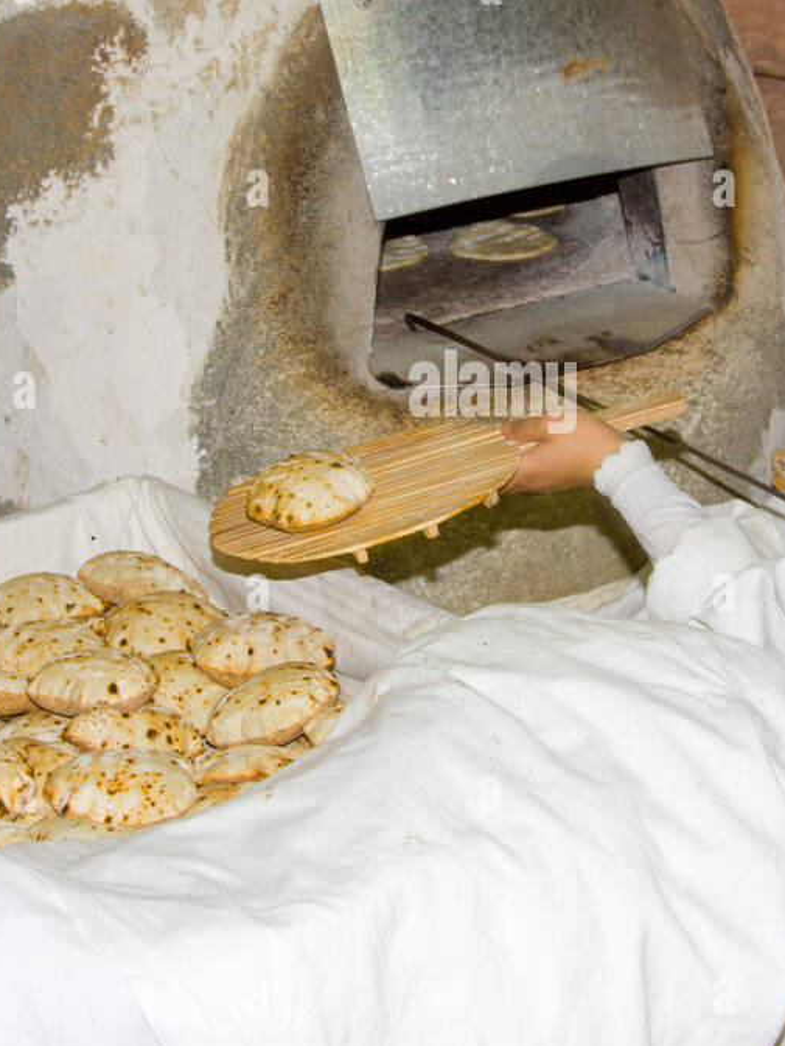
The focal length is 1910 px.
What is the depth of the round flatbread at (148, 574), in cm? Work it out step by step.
Edges: (77, 571), (205, 595)
Physical span ≈ 20.1 cm
Apparent span = √((205 - 77)² + (595 - 571)²) = 130 px
Depth = focal length × physical span / apparent span = 1910 × 20.1 / 130 = 295.3 cm
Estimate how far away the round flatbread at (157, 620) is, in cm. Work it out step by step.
Edges: (105, 638), (224, 612)
Physical span ≈ 17.7 cm
Apparent span = √((224 - 105)² + (638 - 612)²) = 122 px
Depth = focal length × physical span / apparent span = 1910 × 17.7 / 122 = 277.1 cm
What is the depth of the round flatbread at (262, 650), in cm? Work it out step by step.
Edges: (192, 659), (328, 635)
Physical span ≈ 19.6 cm
Apparent span = √((328 - 192)² + (659 - 635)²) = 138 px
Depth = focal length × physical span / apparent span = 1910 × 19.6 / 138 = 271.3 cm
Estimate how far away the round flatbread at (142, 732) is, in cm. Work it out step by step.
Edges: (62, 733), (205, 746)
Physical span ≈ 19.2 cm
Apparent span = √((205 - 62)² + (746 - 733)²) = 144 px
Depth = focal length × physical span / apparent span = 1910 × 19.2 / 144 = 254.7 cm
